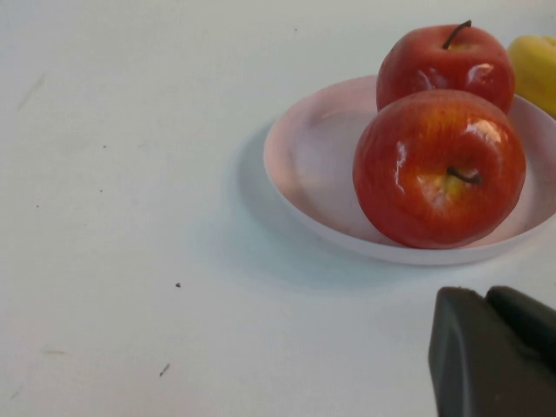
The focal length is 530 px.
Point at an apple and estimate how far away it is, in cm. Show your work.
Location: (439, 160)
Opposite edges: (353, 169), (525, 169)
Span in pixels = 525 - 353 = 172 px
Real span ~ 8.0 cm
Depth = focal length * real span / span in pixels = 530 * 8.0 / 172 = 24.7 cm
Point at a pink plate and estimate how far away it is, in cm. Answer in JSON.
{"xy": [309, 145], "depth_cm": 36.5}
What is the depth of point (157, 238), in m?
0.308
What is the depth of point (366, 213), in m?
0.274
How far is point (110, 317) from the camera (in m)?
0.267
